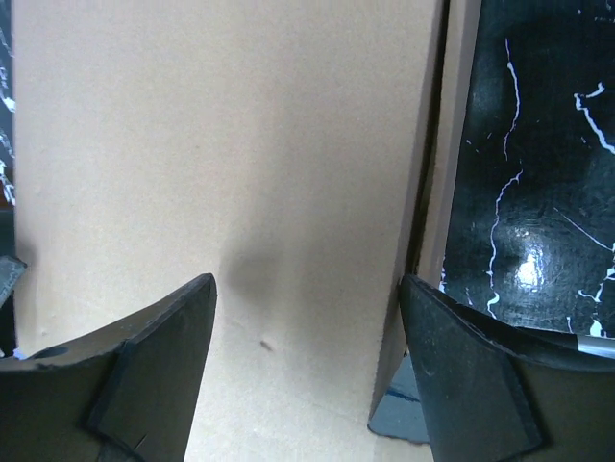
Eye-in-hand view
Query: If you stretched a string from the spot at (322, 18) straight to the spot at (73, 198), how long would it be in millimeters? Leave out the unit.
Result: 154
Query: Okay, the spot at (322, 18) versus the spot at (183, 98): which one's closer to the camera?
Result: spot at (322, 18)
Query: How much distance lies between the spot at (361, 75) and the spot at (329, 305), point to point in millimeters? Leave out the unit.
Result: 75
